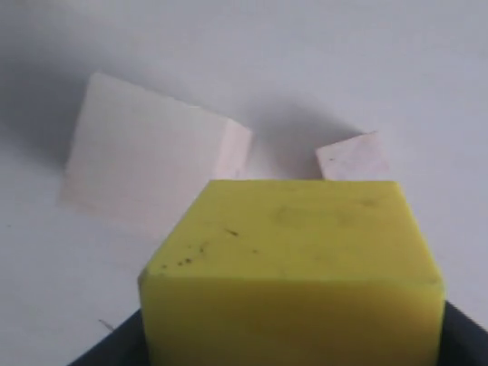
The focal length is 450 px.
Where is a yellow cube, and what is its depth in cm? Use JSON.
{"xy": [293, 293], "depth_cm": 8.1}
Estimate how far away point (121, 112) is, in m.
0.25
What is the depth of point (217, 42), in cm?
32.1
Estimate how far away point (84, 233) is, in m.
0.34
